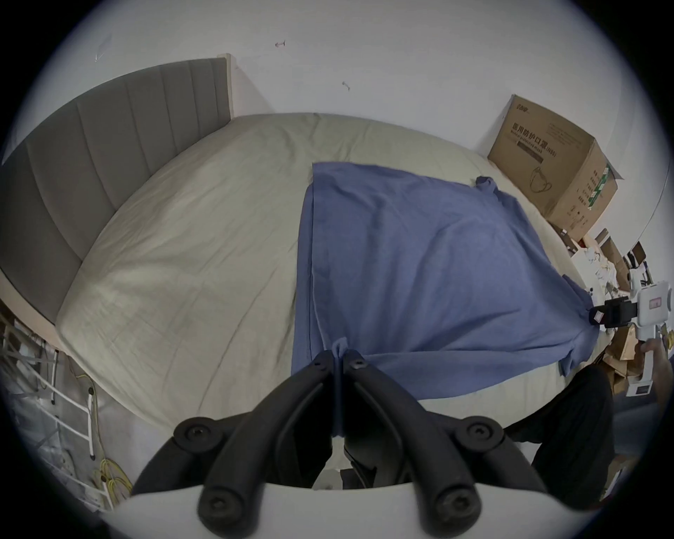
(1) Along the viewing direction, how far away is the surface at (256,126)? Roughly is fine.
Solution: 60 centimeters.
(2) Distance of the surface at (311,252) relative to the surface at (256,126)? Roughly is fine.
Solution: 71 centimeters.
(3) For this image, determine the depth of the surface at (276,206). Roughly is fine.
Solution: 30 centimeters.
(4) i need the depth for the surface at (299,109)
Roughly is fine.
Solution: 78 centimeters.
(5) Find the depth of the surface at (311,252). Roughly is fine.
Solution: 25 centimeters.
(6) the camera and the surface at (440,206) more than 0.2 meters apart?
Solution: Yes.
